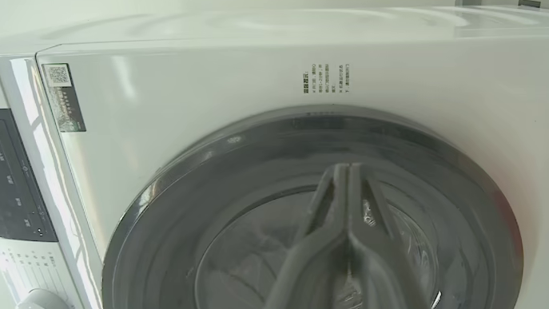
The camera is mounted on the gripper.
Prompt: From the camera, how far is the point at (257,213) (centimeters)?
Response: 46.0 cm

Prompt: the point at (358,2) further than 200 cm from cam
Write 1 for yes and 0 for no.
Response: 0

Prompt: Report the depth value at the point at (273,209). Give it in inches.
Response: 18.1 in

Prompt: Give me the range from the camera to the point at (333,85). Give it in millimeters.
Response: 399 mm

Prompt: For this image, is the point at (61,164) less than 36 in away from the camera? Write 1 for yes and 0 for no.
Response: 1

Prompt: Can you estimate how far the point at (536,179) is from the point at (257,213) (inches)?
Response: 13.1 in

